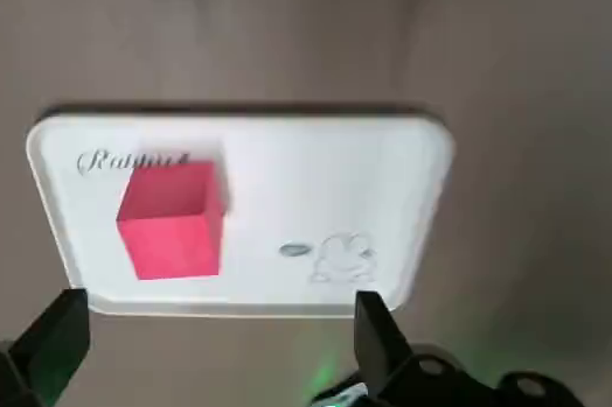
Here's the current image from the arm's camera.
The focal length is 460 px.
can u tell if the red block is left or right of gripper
left

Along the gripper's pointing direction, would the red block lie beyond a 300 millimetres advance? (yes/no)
no

